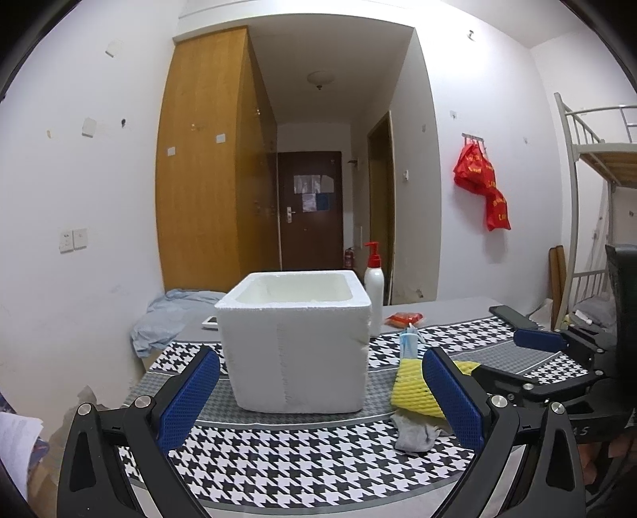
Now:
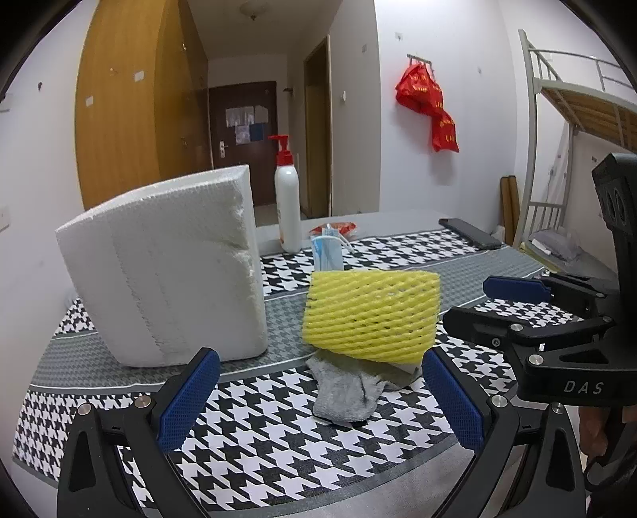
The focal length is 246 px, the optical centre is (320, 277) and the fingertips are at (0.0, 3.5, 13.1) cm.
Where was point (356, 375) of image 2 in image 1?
[423, 425]
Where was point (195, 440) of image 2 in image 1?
[311, 462]
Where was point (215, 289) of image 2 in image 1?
[342, 367]
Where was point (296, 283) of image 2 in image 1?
[379, 362]
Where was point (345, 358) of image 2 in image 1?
[417, 414]
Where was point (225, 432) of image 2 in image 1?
[334, 457]
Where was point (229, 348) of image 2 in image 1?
[337, 405]
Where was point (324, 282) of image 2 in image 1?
[409, 366]
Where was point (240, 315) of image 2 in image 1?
[353, 384]
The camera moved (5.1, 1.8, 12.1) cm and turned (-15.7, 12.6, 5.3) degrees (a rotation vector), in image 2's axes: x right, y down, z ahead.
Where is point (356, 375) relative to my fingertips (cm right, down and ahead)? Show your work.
Match in image 1: (423, 425)
Lens distortion: too large to triangulate
Depth by eye ≈ 19.2 cm
Right of the camera ≈ 3.0 cm
Down from the camera ≈ 8.1 cm
Offset = (right, down, depth) - fingertips = (3.0, 8.1, 19.2) - (0.0, 3.5, 13.1) = (3.0, 4.6, 6.1) cm
Would the fingertips close on that exact spot? no
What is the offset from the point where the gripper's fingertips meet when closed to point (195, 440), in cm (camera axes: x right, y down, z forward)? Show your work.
Match in image 1: (311, 462)
Lens distortion: too large to triangulate
Depth by eye ≈ 14.3 cm
Right of the camera ≈ -9.8 cm
Down from the camera ≈ 12.8 cm
Offset = (right, down, depth) - fingertips = (-9.8, 12.8, 14.3) - (0.0, 3.5, 13.1) = (-9.8, 9.3, 1.2) cm
Would the fingertips close on that exact spot? no
